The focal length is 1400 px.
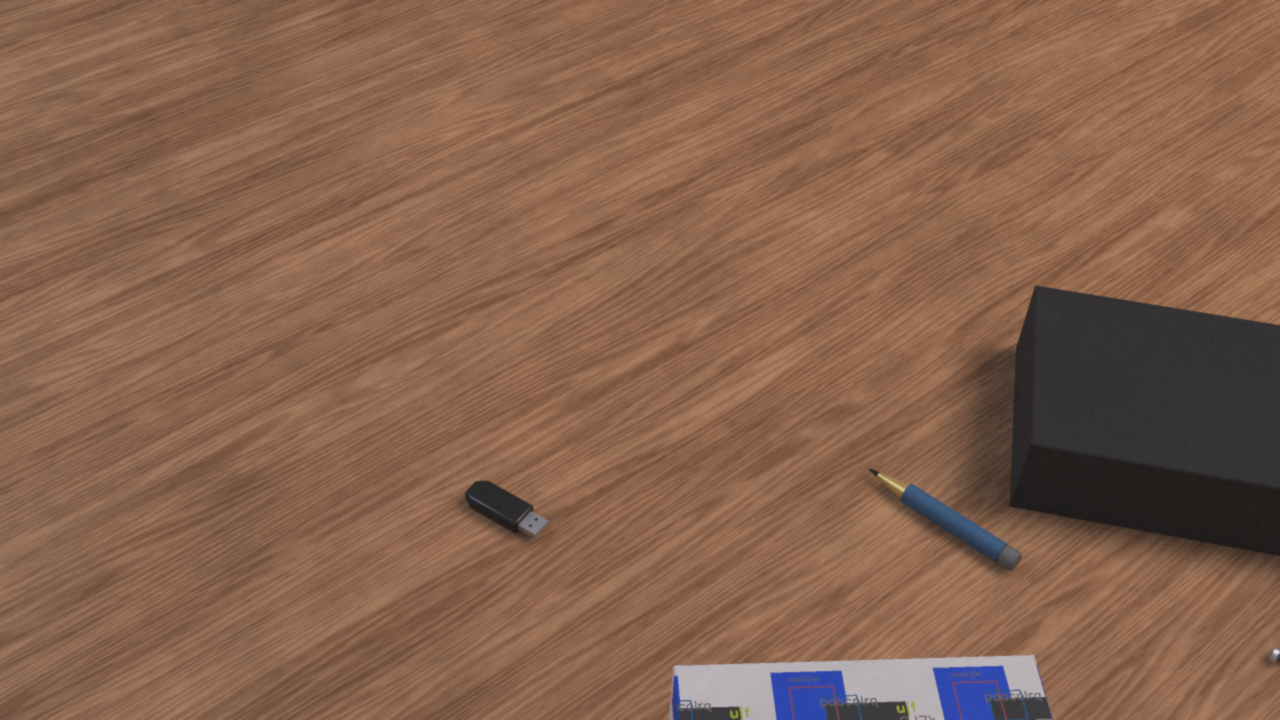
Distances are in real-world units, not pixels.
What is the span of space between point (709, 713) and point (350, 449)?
0.950ft

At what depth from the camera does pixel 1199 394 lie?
2.578 ft

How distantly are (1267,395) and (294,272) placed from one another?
599mm

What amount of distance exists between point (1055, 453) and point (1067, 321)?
10.4 centimetres

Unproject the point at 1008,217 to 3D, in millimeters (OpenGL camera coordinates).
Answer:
(258, 100, -979)

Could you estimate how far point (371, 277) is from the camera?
91.6 cm

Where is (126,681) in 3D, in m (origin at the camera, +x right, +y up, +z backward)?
(-0.257, -0.161, -0.699)

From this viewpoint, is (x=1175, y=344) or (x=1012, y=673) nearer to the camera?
(x=1012, y=673)

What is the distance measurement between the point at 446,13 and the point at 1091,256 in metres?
0.55

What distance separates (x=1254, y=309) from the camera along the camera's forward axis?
0.92 m

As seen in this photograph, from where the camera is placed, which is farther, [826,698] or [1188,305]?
[1188,305]

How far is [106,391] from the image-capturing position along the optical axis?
0.84m

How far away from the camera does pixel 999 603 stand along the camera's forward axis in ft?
2.45

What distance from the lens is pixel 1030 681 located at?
0.65 metres

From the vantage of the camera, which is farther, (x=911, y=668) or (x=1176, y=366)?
(x=1176, y=366)

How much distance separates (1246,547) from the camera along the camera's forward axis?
2.543ft

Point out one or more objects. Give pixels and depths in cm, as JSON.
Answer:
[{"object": "plug", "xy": [504, 508], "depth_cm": 77.0}]

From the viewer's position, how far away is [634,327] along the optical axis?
0.89 meters
